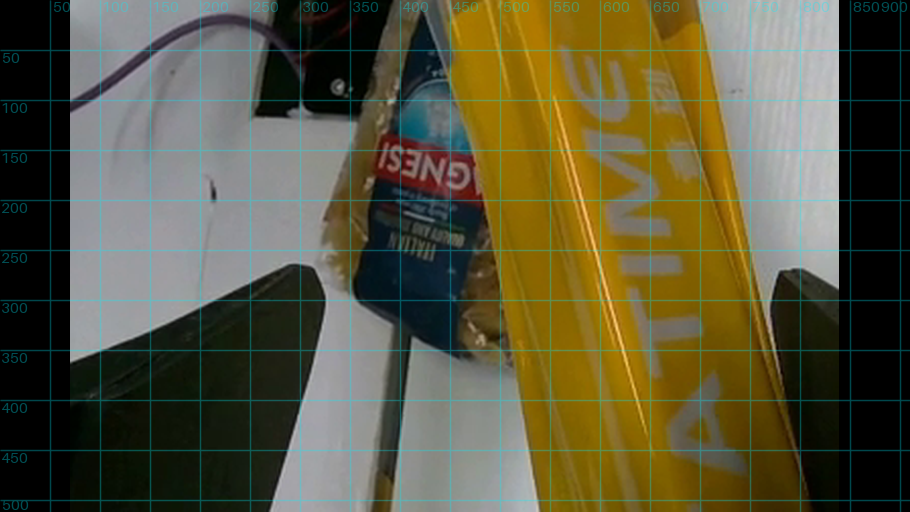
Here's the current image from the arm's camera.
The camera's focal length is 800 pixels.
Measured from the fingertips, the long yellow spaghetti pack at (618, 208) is 33 mm away.
